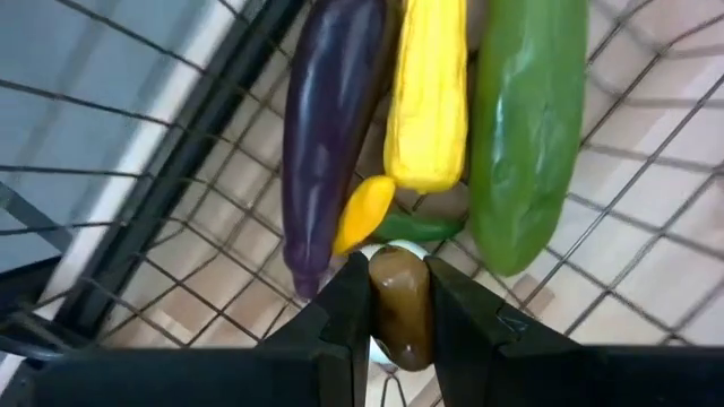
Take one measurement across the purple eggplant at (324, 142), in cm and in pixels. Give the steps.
Actual size ≈ 3.6 cm
Edges: (283, 129), (359, 153)
Apparent size = √((359 − 283)² + (153 − 129)²) = 80 px
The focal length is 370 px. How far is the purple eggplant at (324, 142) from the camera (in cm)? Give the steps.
Depth = focal length × actual size ÷ apparent size = 370 × 3.6 ÷ 80 = 16.6 cm
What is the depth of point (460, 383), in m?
0.079
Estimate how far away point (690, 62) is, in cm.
18.2
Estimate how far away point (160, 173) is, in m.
0.191
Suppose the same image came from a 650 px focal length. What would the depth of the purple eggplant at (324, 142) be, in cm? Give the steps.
Depth = focal length × actual size ÷ apparent size = 650 × 3.6 ÷ 80 = 29.2 cm
